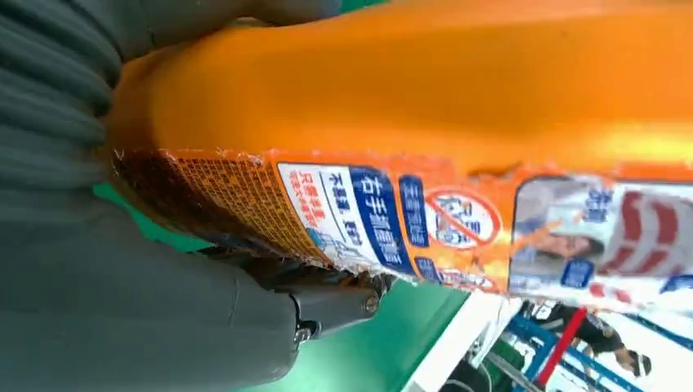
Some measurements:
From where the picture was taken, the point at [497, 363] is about 213.6 centimeters away.
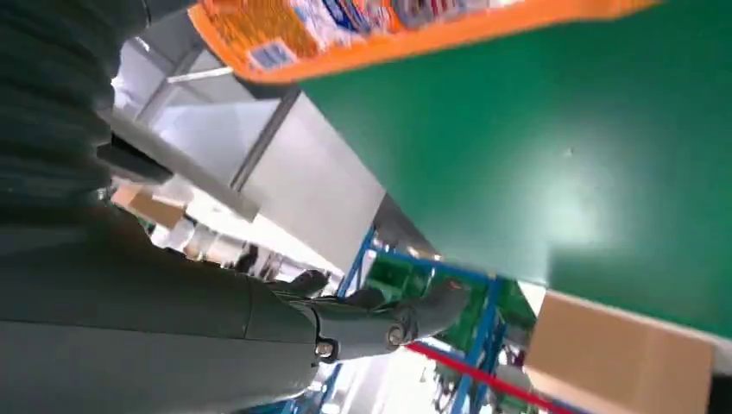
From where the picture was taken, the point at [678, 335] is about 46.2 centimeters away.
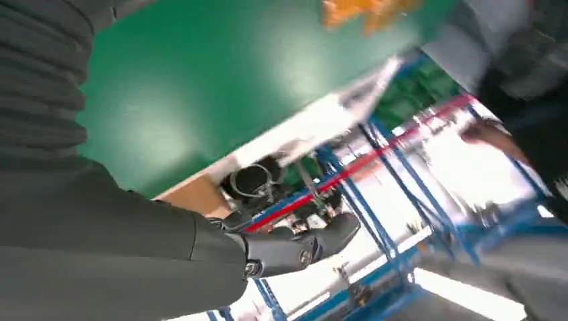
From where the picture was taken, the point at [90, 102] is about 38.9 centimeters away.
